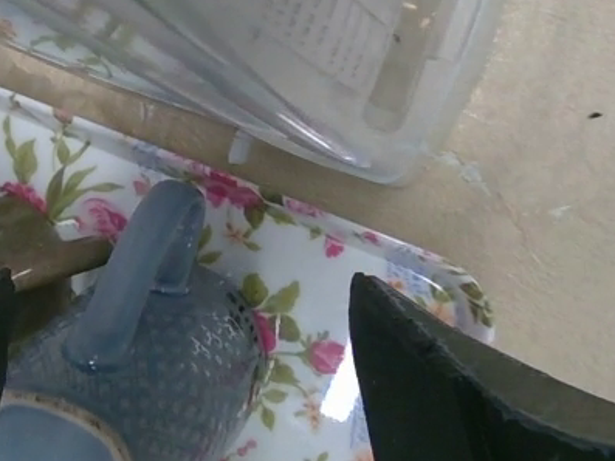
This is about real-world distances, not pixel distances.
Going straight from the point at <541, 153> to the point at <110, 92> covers 14.0 cm.
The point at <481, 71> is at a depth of 20.6 cm.
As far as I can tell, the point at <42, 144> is 22.6 cm from the camera.
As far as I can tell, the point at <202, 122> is 22.0 cm from the camera.
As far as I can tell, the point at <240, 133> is 21.3 cm from the camera.
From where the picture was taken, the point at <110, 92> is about 22.2 cm away.
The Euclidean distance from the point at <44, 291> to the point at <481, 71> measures 14.9 cm.
